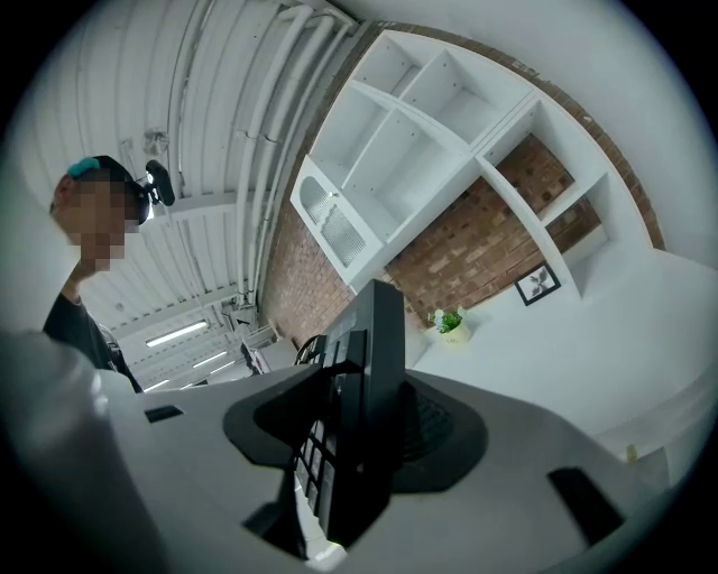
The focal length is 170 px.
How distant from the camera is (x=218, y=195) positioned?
1.39 metres

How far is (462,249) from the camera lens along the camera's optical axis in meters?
0.71

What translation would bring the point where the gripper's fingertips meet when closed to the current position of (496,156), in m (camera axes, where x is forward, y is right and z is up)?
(0.261, 0.442, 0.458)

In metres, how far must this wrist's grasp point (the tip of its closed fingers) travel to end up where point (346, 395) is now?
0.02

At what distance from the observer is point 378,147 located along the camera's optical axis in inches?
22.04

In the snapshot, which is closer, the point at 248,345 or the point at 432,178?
the point at 432,178

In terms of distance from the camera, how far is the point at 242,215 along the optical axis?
1.44 metres

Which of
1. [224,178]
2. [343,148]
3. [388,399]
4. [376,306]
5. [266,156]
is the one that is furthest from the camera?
[224,178]

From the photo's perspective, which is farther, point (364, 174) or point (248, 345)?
point (248, 345)

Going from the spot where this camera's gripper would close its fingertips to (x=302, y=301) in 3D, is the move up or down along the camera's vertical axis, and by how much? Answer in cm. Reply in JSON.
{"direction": "down", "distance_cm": 14.2}

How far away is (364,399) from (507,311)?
2.573ft

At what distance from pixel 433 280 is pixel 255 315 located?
4.32 m

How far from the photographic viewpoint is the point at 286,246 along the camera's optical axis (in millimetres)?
1843

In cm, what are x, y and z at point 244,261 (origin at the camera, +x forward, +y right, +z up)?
(217.2, -164.8, 33.0)

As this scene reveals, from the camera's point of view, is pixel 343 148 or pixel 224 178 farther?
pixel 224 178

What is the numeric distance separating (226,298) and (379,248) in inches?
135.85

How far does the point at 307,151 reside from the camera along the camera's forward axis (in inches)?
46.09

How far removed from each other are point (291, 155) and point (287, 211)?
556mm

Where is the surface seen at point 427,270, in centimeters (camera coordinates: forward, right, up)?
(85.9, 36.9, 7.4)

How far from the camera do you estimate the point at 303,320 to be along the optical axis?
2.10 meters

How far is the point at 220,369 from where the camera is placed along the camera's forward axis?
4253 mm

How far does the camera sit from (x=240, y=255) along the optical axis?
6.201ft

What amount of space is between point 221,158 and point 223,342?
529.0cm

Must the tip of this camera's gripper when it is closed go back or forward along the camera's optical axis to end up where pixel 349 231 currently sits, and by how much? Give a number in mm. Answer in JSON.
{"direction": "forward", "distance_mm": 614}

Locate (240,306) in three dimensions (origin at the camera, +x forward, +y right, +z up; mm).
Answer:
(3026, -2380, -447)

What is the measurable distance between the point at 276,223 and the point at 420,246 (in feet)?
5.72

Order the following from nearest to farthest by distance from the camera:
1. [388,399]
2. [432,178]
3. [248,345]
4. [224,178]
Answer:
1. [388,399]
2. [432,178]
3. [224,178]
4. [248,345]
